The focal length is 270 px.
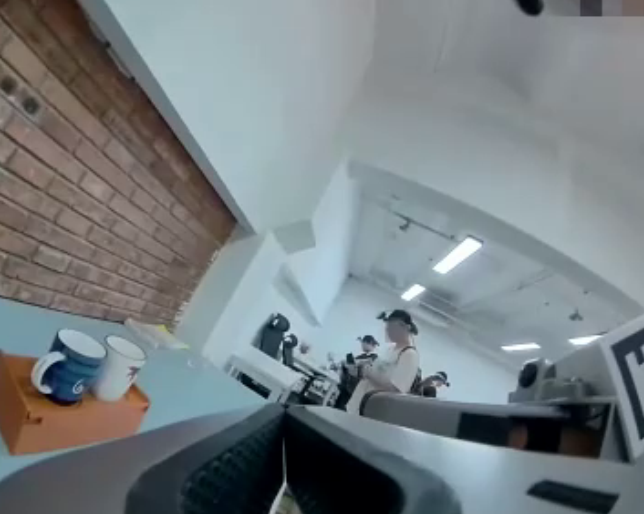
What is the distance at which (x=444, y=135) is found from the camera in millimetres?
1634

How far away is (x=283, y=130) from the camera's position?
117.6cm

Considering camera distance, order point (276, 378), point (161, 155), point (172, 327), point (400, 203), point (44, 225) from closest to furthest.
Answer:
point (44, 225) → point (161, 155) → point (172, 327) → point (276, 378) → point (400, 203)

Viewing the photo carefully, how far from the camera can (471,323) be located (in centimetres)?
550.6

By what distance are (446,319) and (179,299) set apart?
18.472 ft

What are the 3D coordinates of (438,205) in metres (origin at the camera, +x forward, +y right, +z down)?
(1.615, 0.697, -0.311)

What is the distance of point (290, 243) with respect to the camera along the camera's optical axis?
1.622 metres

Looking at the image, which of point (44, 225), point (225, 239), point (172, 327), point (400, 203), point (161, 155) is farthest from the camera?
point (400, 203)

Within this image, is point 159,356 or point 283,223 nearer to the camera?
point 159,356

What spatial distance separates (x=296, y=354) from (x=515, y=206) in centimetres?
294.5

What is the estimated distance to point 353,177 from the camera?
5.948 ft

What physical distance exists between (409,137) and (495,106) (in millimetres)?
765

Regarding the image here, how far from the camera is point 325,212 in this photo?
63.64 inches

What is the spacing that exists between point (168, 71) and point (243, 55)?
30.0 centimetres

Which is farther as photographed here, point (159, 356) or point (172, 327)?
point (172, 327)

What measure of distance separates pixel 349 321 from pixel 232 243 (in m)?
4.193

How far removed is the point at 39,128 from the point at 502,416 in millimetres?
838

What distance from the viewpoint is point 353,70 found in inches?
63.58

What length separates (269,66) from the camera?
88.0cm

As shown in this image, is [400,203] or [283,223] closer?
[283,223]

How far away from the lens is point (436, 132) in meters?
1.647

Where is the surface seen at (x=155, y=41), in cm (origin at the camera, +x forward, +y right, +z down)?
(46.4, -34.9, -49.9)

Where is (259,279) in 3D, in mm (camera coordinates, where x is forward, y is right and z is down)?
(1519, -348, 128)
